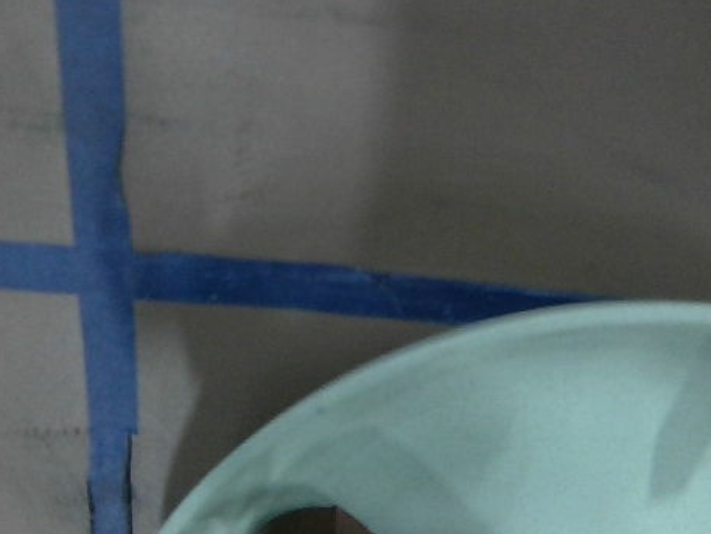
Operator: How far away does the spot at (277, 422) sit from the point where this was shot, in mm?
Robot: It's about 135 mm away.
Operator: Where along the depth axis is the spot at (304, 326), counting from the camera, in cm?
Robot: Close to 14.1 cm.
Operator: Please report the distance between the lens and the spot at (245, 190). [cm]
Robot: That's 13.0 cm.
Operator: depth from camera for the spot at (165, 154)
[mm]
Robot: I'd say 127 mm.
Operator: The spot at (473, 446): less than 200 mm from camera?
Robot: yes
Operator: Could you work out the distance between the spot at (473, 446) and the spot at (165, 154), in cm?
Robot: It's about 8.5 cm.
